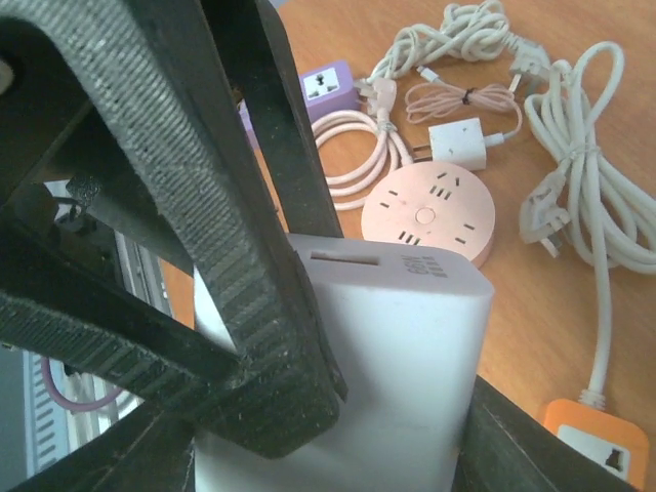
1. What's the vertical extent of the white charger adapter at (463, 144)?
2.6 centimeters
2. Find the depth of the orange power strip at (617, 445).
21.2 centimeters
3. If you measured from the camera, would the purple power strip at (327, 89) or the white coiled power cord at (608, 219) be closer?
The white coiled power cord
